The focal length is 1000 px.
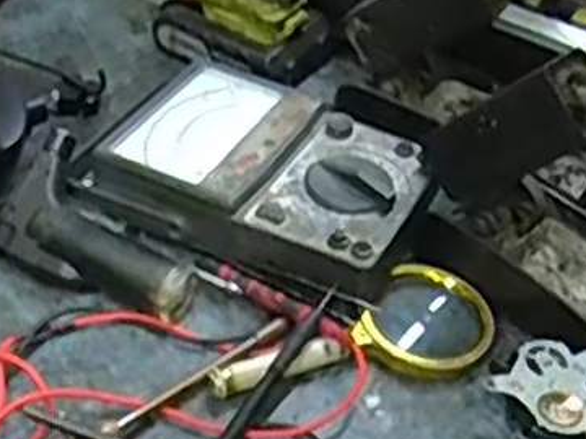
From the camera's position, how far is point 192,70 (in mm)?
605

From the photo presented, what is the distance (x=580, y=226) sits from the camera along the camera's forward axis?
56.1cm

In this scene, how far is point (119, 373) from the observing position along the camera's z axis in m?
0.487

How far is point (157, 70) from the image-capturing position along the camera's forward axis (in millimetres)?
676

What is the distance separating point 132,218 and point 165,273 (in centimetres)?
5.8

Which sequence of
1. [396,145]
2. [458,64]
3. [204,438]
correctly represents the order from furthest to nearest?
1. [458,64]
2. [396,145]
3. [204,438]

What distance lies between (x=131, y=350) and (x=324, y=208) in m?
0.122

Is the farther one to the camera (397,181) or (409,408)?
(397,181)

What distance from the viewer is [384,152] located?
0.565 metres

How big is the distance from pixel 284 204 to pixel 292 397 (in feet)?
0.331

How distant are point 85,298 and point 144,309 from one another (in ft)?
0.114

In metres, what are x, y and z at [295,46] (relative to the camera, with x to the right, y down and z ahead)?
(0.002, -0.115, 0.659)

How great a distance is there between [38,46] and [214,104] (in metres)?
0.175

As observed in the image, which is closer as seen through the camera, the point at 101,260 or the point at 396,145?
the point at 101,260

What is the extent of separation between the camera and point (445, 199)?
56.0cm

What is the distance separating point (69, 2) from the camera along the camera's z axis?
0.724m

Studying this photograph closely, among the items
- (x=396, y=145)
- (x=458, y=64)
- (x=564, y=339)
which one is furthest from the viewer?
(x=458, y=64)

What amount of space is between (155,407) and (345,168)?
0.166m

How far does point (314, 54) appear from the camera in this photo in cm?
68.2

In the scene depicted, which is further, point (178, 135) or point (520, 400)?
point (178, 135)

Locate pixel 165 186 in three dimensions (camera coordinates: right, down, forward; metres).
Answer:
(-0.067, -0.018, 0.527)

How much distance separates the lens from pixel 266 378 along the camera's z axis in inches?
18.62

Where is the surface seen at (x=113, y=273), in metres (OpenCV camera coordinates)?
(-0.091, 0.027, 0.504)
